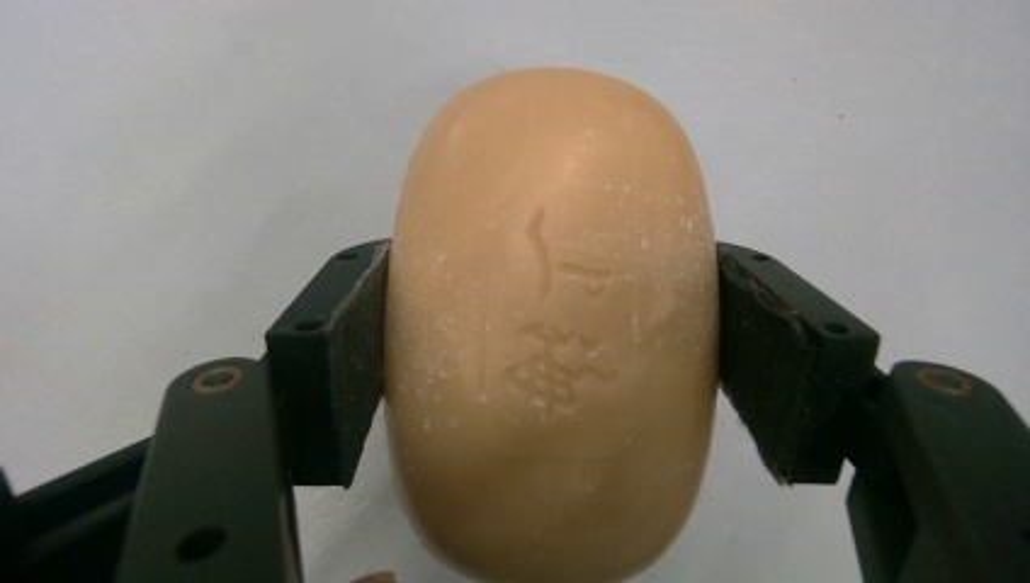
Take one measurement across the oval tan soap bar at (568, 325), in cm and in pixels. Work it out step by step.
Real span ≈ 5.7 cm
Edge pixels: (386, 320), (714, 330)
Apparent span = √((714 - 386)² + (330 - 320)²) = 328 px
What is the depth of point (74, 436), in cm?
14.6
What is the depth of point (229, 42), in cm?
16.5
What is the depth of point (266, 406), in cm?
6.7
